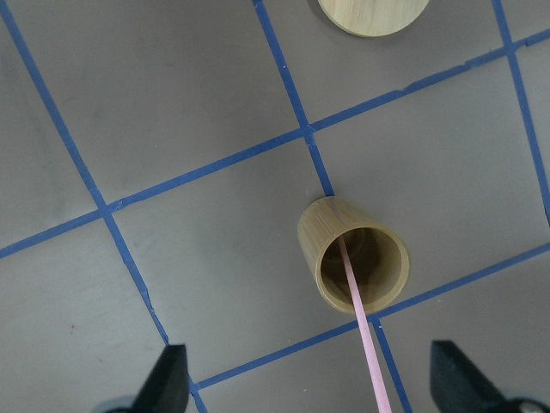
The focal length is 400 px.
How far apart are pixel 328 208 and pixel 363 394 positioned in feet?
0.867

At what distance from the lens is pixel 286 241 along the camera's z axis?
1.510 ft

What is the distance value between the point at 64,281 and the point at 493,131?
1.687ft

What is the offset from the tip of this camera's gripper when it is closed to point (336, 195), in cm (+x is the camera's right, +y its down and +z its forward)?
(5.6, -7.0, 29.4)

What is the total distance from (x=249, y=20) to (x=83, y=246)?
30.3 cm

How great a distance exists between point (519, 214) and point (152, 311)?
0.447 m

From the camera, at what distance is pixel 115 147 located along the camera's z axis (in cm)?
42.7

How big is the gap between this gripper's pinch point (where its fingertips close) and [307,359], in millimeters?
355

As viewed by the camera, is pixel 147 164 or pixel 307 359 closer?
pixel 147 164

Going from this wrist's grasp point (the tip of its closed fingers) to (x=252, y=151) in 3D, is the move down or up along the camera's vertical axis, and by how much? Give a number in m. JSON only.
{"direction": "up", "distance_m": 0.118}

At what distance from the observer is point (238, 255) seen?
45.9cm

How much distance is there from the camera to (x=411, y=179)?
1.494 feet

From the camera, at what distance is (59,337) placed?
46.5 centimetres

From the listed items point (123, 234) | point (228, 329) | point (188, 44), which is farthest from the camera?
point (228, 329)

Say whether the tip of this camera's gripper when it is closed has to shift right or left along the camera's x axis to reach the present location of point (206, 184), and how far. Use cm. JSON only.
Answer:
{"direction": "left", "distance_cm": 8.9}

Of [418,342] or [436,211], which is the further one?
[418,342]

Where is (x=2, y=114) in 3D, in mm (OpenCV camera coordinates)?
(-285, -95, 413)

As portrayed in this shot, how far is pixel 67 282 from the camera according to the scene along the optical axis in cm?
45.2

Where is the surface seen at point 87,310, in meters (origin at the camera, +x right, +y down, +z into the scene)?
(-0.219, 0.119, 0.460)

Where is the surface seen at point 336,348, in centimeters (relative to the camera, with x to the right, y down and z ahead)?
(7.3, 17.4, 49.0)

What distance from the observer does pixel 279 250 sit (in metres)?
0.462

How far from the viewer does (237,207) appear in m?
0.449

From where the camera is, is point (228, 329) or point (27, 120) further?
point (228, 329)

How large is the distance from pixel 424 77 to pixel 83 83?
0.361m

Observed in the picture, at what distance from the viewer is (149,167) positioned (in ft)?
1.422

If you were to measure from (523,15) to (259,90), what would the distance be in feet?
0.974

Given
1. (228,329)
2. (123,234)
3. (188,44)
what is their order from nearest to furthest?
(188,44) → (123,234) → (228,329)
